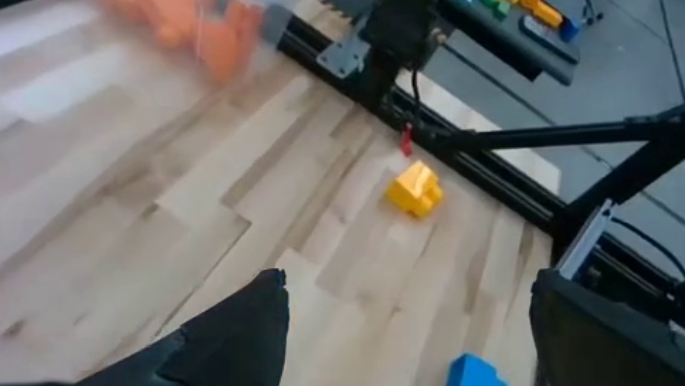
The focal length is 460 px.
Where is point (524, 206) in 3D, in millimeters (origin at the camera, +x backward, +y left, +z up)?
(-677, -274, -20)

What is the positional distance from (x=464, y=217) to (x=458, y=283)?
0.112 m

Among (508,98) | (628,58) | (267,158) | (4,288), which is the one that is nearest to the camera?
(4,288)

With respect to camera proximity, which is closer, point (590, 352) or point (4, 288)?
point (590, 352)

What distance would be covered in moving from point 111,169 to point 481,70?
258.7 cm

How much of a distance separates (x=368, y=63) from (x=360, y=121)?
0.084 meters

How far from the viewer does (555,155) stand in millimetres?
2591

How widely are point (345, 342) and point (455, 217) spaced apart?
0.258 m

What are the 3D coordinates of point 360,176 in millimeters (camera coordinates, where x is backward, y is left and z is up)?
(-594, -25, 21)

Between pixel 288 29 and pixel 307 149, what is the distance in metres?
0.226

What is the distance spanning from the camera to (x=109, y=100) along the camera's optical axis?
51.1 centimetres

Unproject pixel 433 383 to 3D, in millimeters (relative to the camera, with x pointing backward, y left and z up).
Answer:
(-454, -92, -193)

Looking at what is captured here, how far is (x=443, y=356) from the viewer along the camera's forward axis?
0.478 metres

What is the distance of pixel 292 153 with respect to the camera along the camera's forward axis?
0.571m

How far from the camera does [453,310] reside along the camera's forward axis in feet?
1.709

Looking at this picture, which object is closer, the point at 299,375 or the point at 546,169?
the point at 299,375

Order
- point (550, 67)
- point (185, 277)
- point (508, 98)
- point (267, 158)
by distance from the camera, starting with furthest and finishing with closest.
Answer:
point (508, 98) > point (550, 67) > point (267, 158) > point (185, 277)

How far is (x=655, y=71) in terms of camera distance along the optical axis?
4.092m

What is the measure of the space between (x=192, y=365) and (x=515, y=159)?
2.485 ft

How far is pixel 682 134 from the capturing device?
1.692 feet

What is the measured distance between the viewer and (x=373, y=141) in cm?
64.6

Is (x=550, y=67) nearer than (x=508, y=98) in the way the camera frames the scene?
Yes

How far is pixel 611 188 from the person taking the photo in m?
0.603
